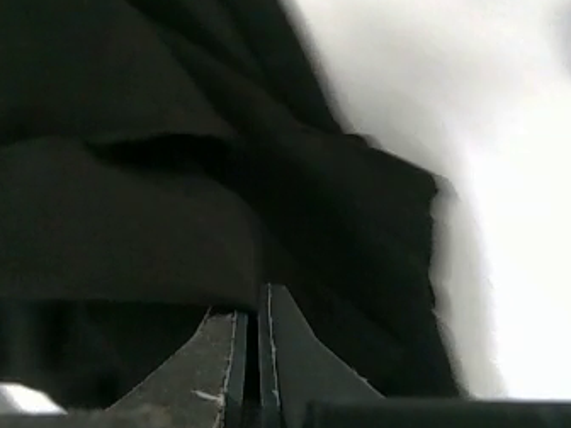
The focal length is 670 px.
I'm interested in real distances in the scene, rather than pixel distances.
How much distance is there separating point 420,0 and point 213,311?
5.04 inches

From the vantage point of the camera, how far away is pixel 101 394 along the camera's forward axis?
0.878 feet

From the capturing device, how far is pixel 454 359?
227mm

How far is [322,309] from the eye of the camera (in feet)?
0.68

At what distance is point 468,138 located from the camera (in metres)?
0.21

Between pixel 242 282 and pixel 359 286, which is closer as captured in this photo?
pixel 242 282

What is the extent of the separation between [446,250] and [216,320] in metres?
0.12

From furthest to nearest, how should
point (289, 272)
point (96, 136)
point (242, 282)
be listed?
point (289, 272), point (96, 136), point (242, 282)

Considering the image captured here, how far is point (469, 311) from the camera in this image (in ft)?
0.73

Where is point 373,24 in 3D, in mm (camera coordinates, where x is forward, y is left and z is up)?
(211, -28, 60)

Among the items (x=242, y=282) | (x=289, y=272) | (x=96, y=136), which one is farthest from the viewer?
(x=289, y=272)

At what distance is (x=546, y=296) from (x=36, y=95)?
16.4cm

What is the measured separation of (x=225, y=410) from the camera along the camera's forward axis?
0.255 feet

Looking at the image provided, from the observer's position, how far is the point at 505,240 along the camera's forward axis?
211 millimetres

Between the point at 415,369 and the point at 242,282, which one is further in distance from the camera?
the point at 415,369

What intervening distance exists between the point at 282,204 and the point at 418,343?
0.205ft

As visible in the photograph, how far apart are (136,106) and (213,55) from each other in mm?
42

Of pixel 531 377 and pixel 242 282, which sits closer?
pixel 242 282

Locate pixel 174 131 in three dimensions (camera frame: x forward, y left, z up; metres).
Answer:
(0.193, 0.033, 0.024)

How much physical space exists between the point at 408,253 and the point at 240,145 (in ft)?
0.21

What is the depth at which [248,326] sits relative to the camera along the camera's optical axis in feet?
0.37

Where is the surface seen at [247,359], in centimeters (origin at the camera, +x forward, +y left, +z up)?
(10.0, 0.6, -2.2)

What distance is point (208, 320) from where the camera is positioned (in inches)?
4.60
